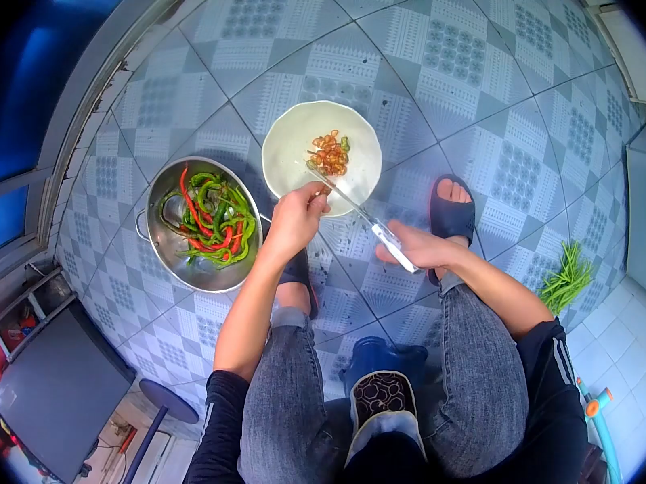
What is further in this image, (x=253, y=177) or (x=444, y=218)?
(x=253, y=177)

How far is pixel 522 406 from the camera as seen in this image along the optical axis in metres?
0.14

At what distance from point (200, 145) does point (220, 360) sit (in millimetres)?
438

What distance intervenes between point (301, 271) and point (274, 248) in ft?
0.67

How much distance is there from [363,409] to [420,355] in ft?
1.00

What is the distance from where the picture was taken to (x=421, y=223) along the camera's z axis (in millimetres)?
489

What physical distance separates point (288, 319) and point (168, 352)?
0.71 metres

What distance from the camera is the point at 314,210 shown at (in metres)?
0.35

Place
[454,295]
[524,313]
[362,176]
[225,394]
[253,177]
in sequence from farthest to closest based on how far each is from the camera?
[253,177], [362,176], [454,295], [225,394], [524,313]

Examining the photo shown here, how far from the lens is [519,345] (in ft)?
0.75

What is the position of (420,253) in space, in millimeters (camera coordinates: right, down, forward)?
(132, 16, 320)

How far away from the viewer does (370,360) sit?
0.59 meters

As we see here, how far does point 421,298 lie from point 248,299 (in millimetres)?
417

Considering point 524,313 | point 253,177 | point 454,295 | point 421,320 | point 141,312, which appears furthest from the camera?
point 141,312

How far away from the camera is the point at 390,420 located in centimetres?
30.7

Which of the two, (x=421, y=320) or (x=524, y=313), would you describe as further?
(x=421, y=320)

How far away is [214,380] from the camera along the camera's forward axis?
29.6 cm

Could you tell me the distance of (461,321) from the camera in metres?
0.30

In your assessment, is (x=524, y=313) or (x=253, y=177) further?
(x=253, y=177)

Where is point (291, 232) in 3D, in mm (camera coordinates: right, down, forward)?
(-41, -12, 319)

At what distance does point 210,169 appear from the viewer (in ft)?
1.55

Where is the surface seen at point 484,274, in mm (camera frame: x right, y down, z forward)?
(217, 42, 280)

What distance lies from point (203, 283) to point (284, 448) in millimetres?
441
